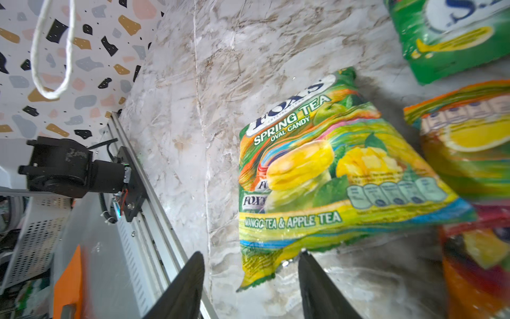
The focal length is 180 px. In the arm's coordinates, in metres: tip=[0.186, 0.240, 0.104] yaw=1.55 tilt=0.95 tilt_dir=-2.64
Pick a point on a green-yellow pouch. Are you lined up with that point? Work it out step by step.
Green-yellow pouch: at (331, 177)
Going straight down, the gripper lands at: (308, 245)
Offset right in the picture: about 0.039 m
Offset up in the picture: about 0.043 m
Picture right, in the arm's axes = (cos(yaw), sin(yaw)) = (cos(1.55), sin(1.55)) = (0.021, 1.000)
Picture up, in the arm's axes = (-sin(yaw), cos(yaw)) = (-1.000, 0.021)
Move = offset right * picture right + offset up * picture up = 0.039 * (0.021, 1.000) + 0.043 * (-1.000, 0.021) = (-0.042, 0.040) m
Target = tip + move = (0.186, 0.240) + (-0.042, 0.040) = (0.144, 0.280) m
Distance to move = sqrt((-0.042)^2 + 0.040^2) = 0.058 m
Lined up (within 0.02 m)? 0.058 >= 0.02, so no
